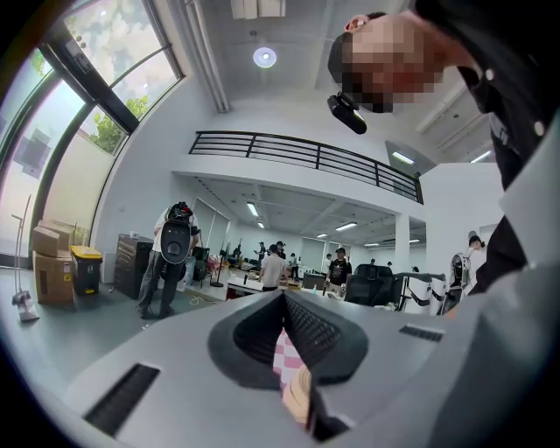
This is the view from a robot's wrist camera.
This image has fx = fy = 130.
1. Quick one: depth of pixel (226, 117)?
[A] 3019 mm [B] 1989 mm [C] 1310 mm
A
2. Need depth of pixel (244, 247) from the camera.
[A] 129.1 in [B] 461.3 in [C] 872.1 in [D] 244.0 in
D
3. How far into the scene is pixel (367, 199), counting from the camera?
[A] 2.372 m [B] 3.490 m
A
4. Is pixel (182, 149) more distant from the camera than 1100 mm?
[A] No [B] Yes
B
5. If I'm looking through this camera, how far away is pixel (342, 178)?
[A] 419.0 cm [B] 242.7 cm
B
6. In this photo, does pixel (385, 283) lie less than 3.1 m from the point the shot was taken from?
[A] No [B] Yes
B
